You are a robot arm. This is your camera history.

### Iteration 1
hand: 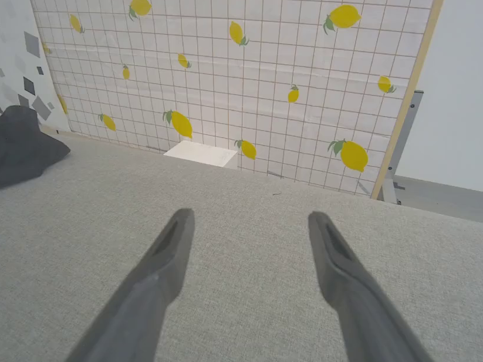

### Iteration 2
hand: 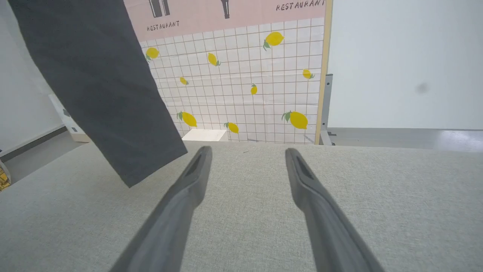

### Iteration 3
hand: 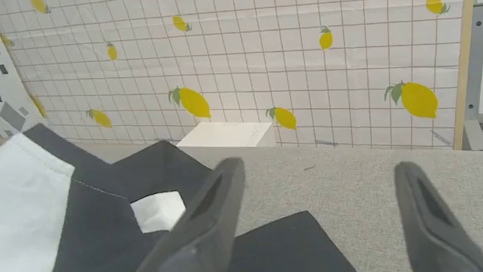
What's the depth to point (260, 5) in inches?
32.3 inches

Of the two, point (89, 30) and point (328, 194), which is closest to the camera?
point (328, 194)

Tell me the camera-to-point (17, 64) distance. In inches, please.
47.6 inches

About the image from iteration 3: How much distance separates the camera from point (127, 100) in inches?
43.9 inches

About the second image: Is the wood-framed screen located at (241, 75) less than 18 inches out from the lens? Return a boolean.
false

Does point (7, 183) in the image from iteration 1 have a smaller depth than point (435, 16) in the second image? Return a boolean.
true

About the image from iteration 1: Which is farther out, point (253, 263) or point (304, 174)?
point (304, 174)

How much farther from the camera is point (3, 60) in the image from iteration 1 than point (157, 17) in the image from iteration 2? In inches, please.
14.7 inches

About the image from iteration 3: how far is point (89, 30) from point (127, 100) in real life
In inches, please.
7.9 inches

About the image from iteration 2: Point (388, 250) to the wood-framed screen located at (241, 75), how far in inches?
29.1 inches

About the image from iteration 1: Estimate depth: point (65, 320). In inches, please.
9.0 inches

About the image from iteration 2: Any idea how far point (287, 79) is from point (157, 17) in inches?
24.0 inches

